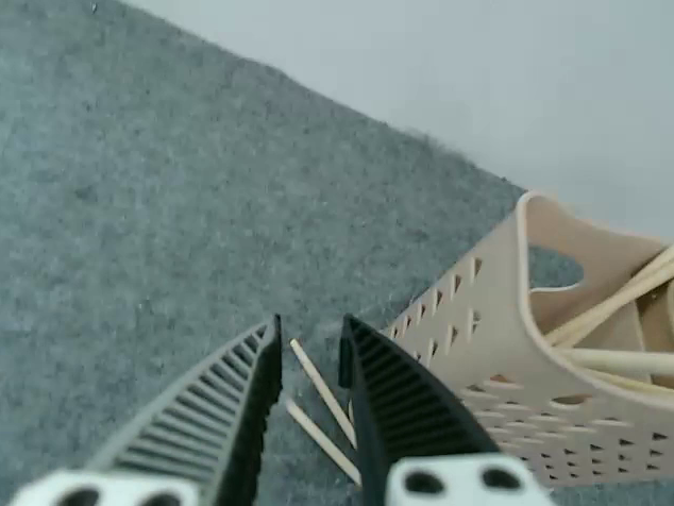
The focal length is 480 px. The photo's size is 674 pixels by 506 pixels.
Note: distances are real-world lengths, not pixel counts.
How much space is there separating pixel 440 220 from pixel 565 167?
0.17 m

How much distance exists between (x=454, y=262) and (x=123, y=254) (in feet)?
0.71

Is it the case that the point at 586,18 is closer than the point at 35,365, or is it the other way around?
the point at 35,365

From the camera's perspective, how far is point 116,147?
30.9 cm

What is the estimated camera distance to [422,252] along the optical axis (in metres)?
0.34

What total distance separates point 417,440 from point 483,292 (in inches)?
4.38

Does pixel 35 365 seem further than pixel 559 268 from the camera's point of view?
No

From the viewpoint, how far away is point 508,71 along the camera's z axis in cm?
39.1

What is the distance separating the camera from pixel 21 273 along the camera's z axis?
25.6 centimetres

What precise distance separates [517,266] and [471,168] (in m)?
0.25

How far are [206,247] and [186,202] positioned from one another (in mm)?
34

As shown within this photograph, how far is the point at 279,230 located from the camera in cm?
30.9

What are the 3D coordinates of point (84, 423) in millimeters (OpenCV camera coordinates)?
(-121, 81, 229)

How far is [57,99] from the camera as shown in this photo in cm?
31.7

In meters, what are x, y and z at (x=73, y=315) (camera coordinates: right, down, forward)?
(-0.138, 0.033, 0.252)

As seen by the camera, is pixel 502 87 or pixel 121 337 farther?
pixel 502 87

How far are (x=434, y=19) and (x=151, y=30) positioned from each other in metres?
0.22

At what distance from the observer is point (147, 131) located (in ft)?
1.06

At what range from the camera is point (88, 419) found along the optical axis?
0.23 metres

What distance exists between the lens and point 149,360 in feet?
0.82

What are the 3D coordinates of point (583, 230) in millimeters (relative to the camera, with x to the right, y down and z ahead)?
(111, -10, 218)
